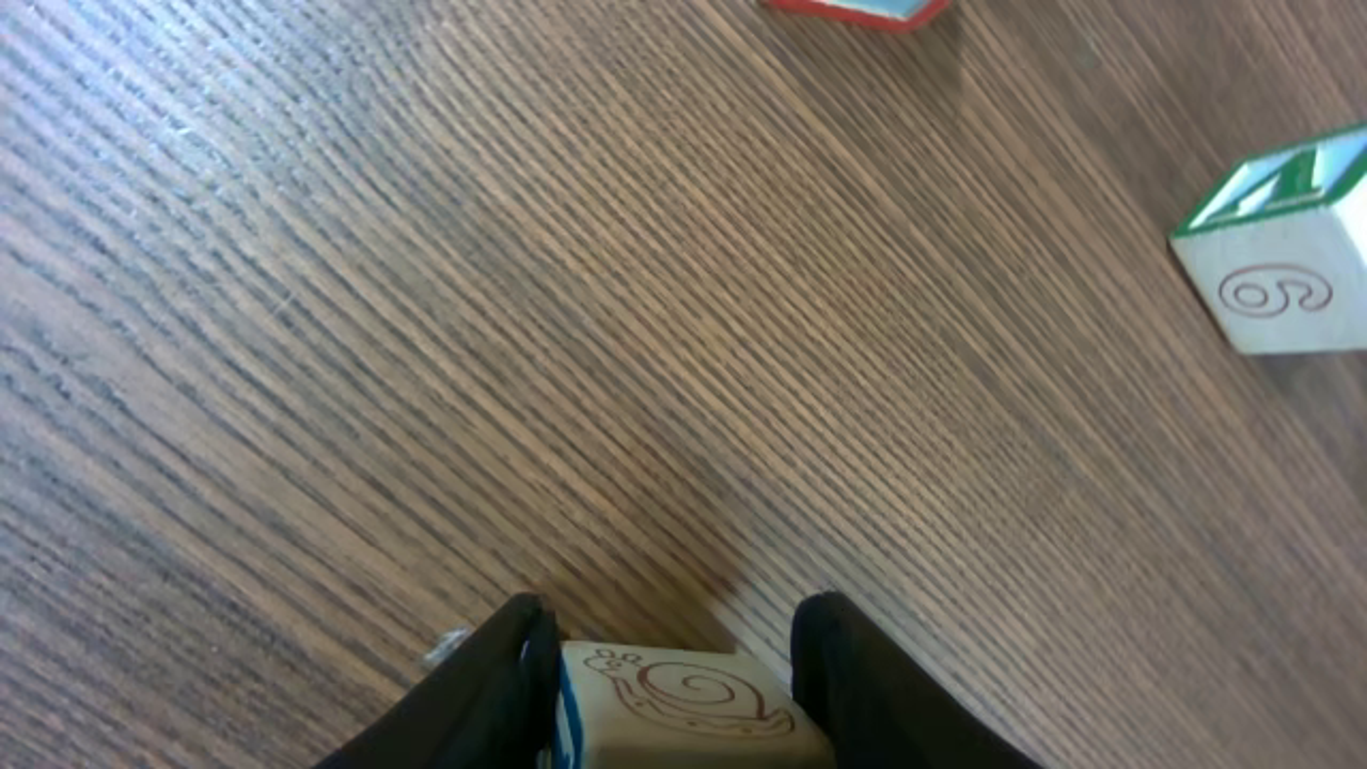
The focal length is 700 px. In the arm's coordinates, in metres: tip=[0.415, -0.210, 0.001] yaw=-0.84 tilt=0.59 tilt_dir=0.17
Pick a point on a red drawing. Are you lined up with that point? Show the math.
Red drawing: at (690, 697)
Where the gripper would land: (653, 609)
Offset right in the picture ≈ -0.001 m
Offset up in the picture ≈ -0.006 m
Picture right, in the arm's axes = (cos(yaw), sin(yaw)) = (cos(-0.84), sin(-0.84)) = (0.667, -0.745)
Picture up, in the arm's axes = (-sin(yaw), cos(yaw)) = (0.745, 0.667)
Move = offset right * picture right + offset up * picture up = -0.001 * (0.667, -0.745) + (-0.006) * (0.745, 0.667) = (-0.005, -0.003) m
New position = tip + move = (0.415, -0.210) + (-0.005, -0.003) = (0.410, -0.213) m
Length of the move = sqrt((-0.005)^2 + (-0.003)^2) = 0.006 m
Lined up (within 0.02 m)? 0.006 < 0.02, so yes
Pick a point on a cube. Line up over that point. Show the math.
Cube: at (1269, 244)
Where the gripper would land: (653, 609)
Offset right in the picture ≈ 0.111 m
Offset up in the picture ≈ 0.062 m
Picture right, in the arm's axes = (cos(yaw), sin(yaw)) = (cos(-0.84), sin(-0.84)) = (0.667, -0.745)
Picture up, in the arm's axes = (-sin(yaw), cos(yaw)) = (0.745, 0.667)
Move = offset right * picture right + offset up * picture up = 0.111 * (0.667, -0.745) + 0.062 * (0.745, 0.667) = (0.120, -0.041) m
New position = tip + move = (0.415, -0.210) + (0.120, -0.041) = (0.535, -0.251) m
Length of the move = sqrt(0.120^2 + (-0.041)^2) = 0.127 m
Lined up already (within 0.02 m)? 0.127 >= 0.02, so no
